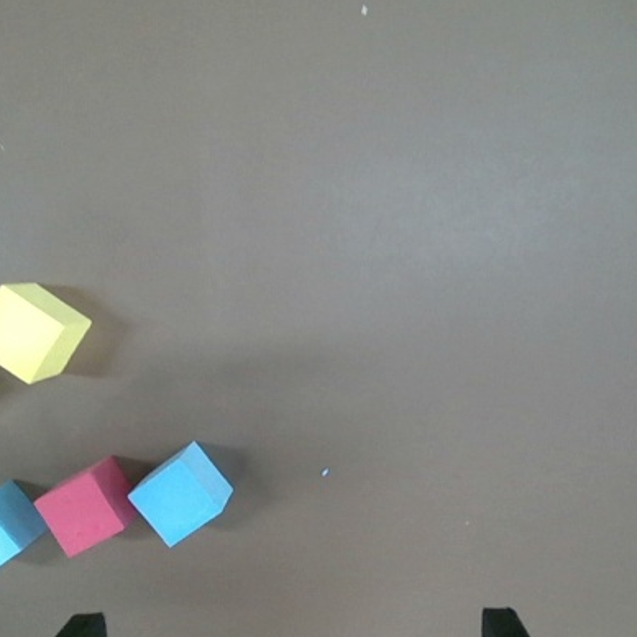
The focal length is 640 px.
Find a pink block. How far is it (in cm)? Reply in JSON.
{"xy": [87, 509], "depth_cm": 55.9}
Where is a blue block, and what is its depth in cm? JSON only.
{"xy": [186, 493], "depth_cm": 55.3}
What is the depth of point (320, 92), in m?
0.547
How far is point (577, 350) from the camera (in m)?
0.582
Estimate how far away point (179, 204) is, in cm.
56.6
